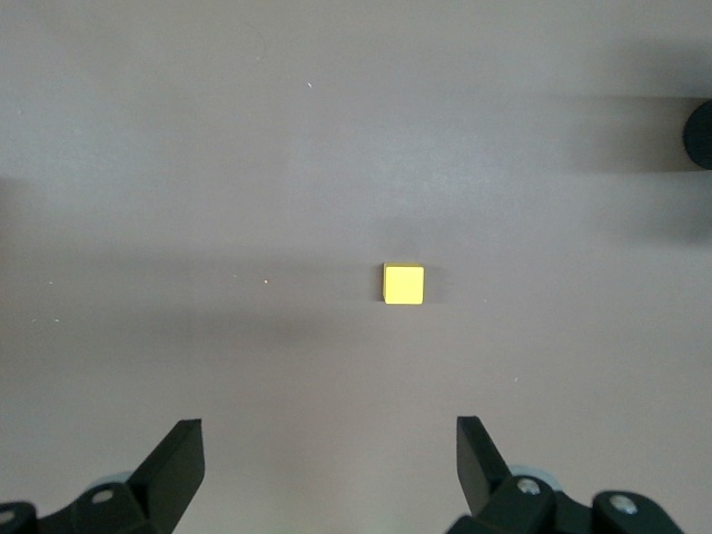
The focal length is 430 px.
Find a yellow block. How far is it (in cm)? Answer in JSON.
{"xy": [404, 278], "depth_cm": 56.3}
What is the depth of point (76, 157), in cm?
59.0
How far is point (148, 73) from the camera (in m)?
0.574
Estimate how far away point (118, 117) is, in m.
0.582
